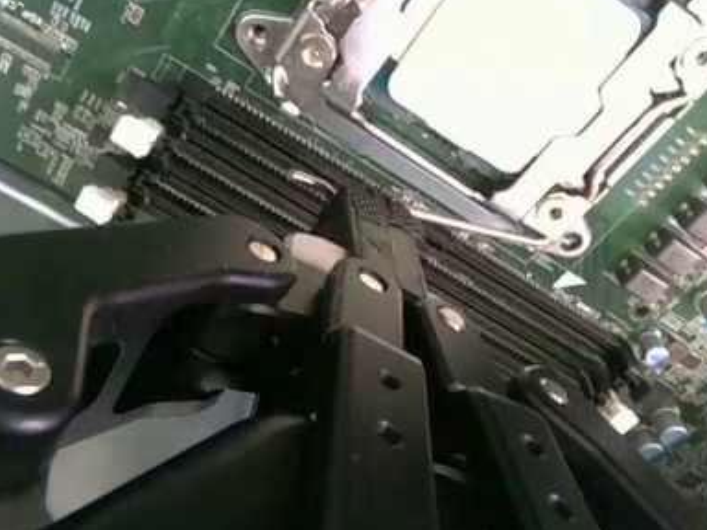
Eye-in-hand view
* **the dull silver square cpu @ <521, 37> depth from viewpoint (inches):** 6.1
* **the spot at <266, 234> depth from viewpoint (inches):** 4.5
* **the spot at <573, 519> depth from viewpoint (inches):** 3.3
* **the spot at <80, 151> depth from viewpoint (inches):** 7.0
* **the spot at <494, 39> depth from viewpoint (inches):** 6.1
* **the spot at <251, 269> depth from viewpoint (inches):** 4.1
